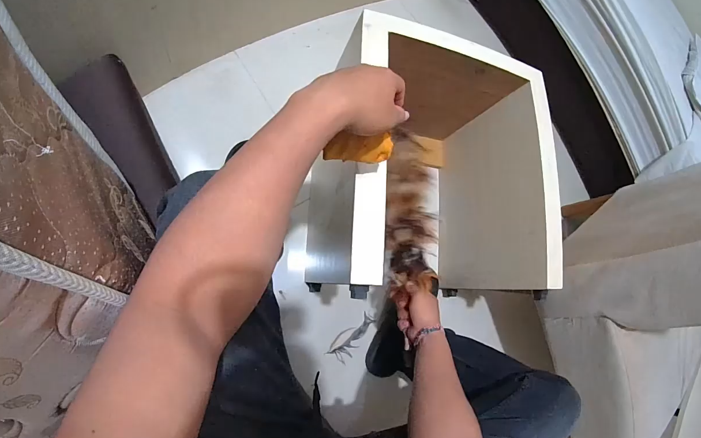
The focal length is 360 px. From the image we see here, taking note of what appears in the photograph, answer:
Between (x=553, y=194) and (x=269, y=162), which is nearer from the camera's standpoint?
(x=269, y=162)

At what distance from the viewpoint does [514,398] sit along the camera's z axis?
463 millimetres

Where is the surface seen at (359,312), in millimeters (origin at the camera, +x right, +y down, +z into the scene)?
(22, 228, 851)

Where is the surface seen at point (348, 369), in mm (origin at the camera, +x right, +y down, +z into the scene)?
(-3, 370, 822)

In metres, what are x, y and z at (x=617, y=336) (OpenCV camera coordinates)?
(0.494, 0.207, 0.492)

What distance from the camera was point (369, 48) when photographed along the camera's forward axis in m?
0.526

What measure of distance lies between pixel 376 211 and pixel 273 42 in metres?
0.718

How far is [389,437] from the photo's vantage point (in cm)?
47.0

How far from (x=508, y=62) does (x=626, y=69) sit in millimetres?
541

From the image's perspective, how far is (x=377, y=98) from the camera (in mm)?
325

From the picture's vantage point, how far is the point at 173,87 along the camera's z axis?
81.5cm

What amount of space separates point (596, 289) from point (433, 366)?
333 millimetres

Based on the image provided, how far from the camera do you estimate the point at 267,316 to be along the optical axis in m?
0.376

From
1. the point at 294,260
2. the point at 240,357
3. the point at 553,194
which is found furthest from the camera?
the point at 294,260

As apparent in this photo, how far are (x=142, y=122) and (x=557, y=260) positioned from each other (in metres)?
0.785

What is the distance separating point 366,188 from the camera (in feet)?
1.585

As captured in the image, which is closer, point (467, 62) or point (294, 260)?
point (467, 62)

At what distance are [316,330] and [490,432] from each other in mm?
490

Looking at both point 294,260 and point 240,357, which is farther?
point 294,260

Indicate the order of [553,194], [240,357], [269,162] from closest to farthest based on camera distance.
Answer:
[269,162] < [240,357] < [553,194]

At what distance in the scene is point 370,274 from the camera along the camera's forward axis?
1.534ft

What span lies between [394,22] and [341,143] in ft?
1.034

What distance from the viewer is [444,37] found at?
1.891 ft
